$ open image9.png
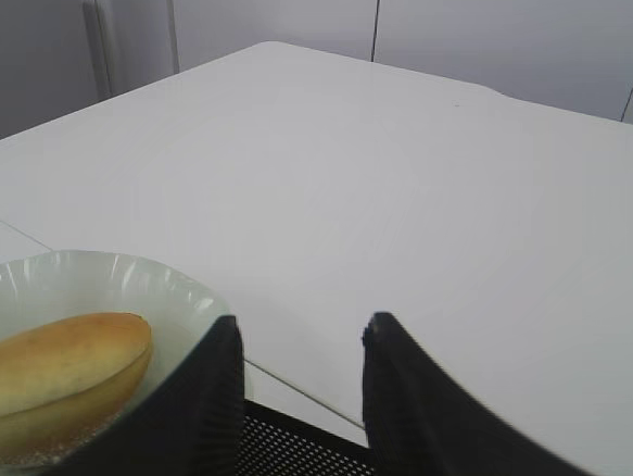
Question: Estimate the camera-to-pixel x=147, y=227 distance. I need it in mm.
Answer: about 485 mm

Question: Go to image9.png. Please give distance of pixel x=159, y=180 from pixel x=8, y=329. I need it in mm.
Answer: about 249 mm

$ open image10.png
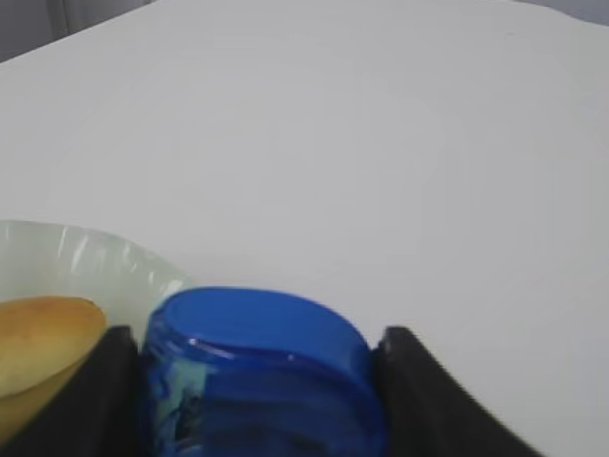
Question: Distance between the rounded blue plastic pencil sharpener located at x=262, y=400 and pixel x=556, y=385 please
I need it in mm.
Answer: about 278 mm

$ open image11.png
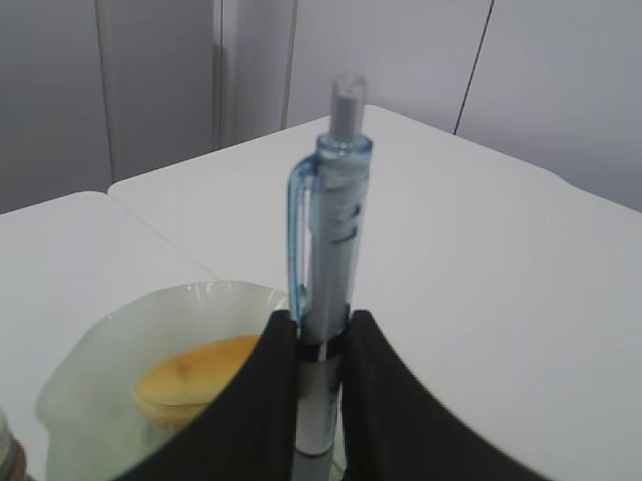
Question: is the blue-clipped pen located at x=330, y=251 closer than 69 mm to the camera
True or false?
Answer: false

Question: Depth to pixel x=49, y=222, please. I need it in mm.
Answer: about 594 mm

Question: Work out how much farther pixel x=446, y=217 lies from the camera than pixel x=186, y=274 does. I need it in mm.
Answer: about 173 mm

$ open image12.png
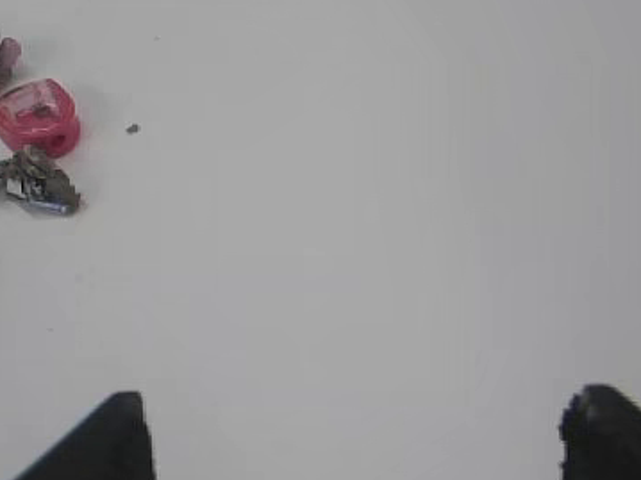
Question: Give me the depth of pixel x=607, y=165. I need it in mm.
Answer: about 448 mm

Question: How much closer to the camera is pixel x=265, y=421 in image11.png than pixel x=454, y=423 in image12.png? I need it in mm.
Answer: 288 mm

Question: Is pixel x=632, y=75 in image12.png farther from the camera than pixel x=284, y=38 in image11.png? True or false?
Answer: false

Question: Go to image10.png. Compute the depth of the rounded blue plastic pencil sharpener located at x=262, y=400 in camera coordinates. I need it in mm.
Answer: about 103 mm

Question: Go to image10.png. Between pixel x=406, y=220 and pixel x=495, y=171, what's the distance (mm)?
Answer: about 92 mm

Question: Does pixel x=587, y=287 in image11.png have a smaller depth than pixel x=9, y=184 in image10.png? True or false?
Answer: false

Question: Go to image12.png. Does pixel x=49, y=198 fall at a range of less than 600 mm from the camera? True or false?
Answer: true

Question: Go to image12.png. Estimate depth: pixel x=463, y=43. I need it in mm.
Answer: about 503 mm

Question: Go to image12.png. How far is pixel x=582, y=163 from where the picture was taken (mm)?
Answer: about 449 mm

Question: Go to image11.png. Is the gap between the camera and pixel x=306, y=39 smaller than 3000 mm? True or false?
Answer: true

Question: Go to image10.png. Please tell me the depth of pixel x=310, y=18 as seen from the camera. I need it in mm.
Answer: about 770 mm

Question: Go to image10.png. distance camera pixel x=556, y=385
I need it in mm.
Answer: about 344 mm

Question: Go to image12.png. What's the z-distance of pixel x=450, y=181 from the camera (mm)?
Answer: about 439 mm

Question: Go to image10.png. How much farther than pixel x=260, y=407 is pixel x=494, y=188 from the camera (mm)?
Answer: about 382 mm

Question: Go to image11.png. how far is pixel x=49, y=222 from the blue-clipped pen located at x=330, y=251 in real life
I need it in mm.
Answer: about 594 mm

